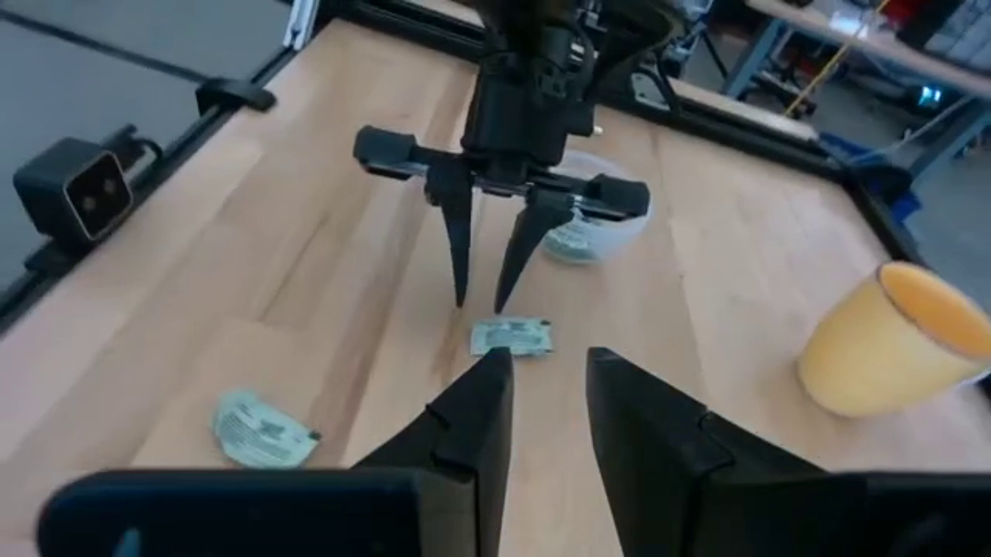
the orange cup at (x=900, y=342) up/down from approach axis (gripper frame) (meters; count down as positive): 0.096
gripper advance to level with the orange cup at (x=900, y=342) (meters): 0.195
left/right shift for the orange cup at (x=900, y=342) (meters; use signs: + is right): 0.252
